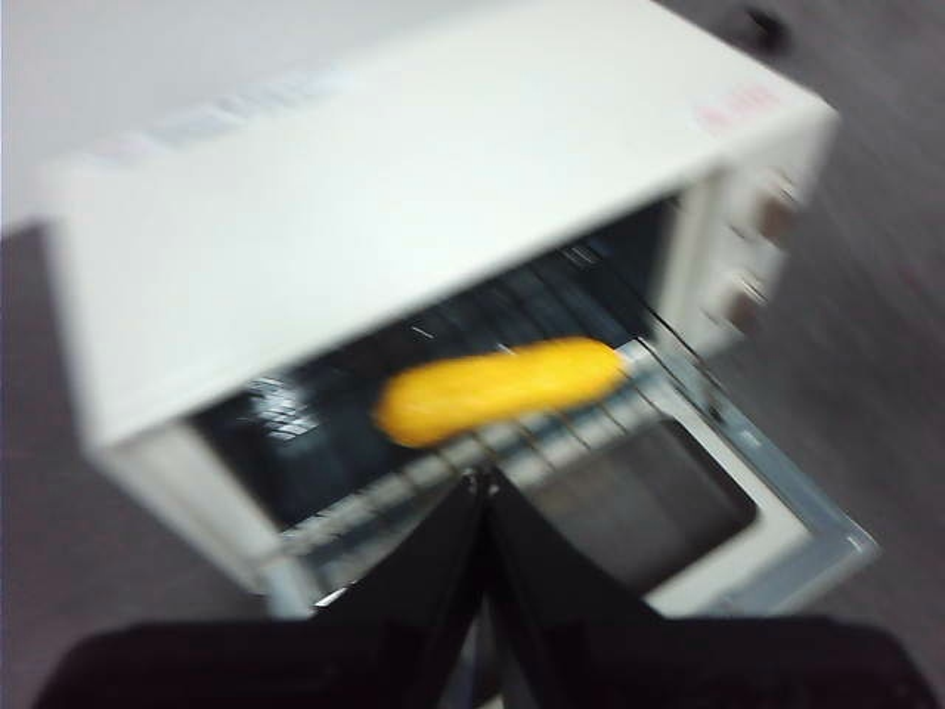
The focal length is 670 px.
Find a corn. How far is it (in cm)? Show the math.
Location: (501, 387)
Endpoints: (376, 419), (618, 353)
Apparent size = √((618 − 376)² + (419 − 353)²) = 251 px
True size ≈ 13.7 cm
Distance = focal length × true size / apparent size = 670 × 13.7 / 251 = 36.6 cm
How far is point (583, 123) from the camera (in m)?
0.339
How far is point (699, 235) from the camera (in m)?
0.353
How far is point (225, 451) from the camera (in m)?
0.319
